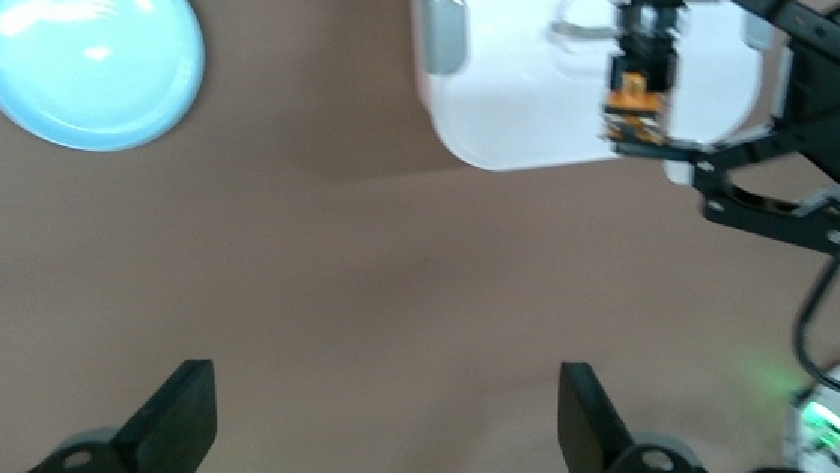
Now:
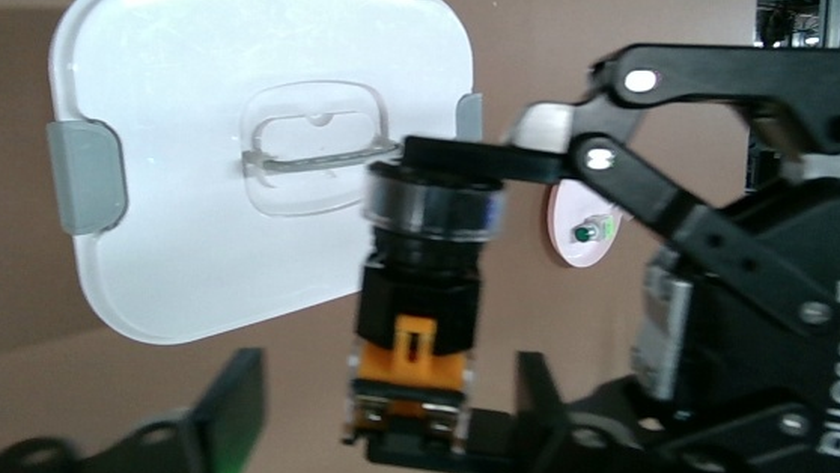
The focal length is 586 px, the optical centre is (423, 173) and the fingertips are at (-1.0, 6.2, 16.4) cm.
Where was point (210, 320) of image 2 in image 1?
[523, 154]
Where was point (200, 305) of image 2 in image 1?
[516, 141]
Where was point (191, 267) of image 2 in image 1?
[510, 110]
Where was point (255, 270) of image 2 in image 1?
[556, 120]
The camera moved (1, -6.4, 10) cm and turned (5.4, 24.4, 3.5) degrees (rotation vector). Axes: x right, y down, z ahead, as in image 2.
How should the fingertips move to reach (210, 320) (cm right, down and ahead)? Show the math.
Same point in image 1: (523, 154)
Lens distortion: small
Without the rotation = (523, 154) rotated by (-5.4, -24.4, -3.5) degrees = (269, 212)
Parallax in y = 212 - 320 = -108 px
Pixels from centre = 212 - 173 = 39 px
Depth = (focal length × move down - pixels from centre × move ahead) / parallax = (586 × (-6.4) - 39 × 10) / (-108) = (-3750.4 - 390) / (-108) = -4140.4 / (-108) = 38.3 cm
Right of the camera = (x - centre x) × depth / focal length = (210 - 423) × 38.3 / 586 = -13.9 cm
Down from the camera = (y - centre y) × depth / focal length = (320 - 173) × 38.3 / 586 = 9.6 cm
From the fingertips = (right, down, depth) - fingertips = (-13.9, 9.6, 38.3) - (-1.0, 6.2, 16.4) = (-12.9, 3.4, 21.9) cm
Between the fingers? no
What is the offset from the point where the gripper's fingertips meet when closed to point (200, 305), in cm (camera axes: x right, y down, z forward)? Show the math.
Same point in image 1: (516, 141)
Lens distortion: small
Without the rotation = (516, 141) rotated by (-5.4, -24.4, -3.5) degrees = (261, 199)
Parallax in y = 199 - 305 = -106 px
Pixels from centre = 199 - 173 = 26 px
Depth = (focal length × move down - pixels from centre × move ahead) / parallax = (586 × (-6.4) - 26 × 10) / (-106) = (-3750.4 - 260) / (-106) = -4010.4 / (-106) = 37.8 cm
Right of the camera = (x - centre x) × depth / focal length = (200 - 423) × 37.8 / 586 = -14.4 cm
Down from the camera = (y - centre y) × depth / focal length = (305 - 173) × 37.8 / 586 = 8.5 cm
From the fingertips = (right, down, depth) - fingertips = (-14.4, 8.5, 37.8) - (-1.0, 6.2, 16.4) = (-13.4, 2.3, 21.4) cm
Between the fingers? no
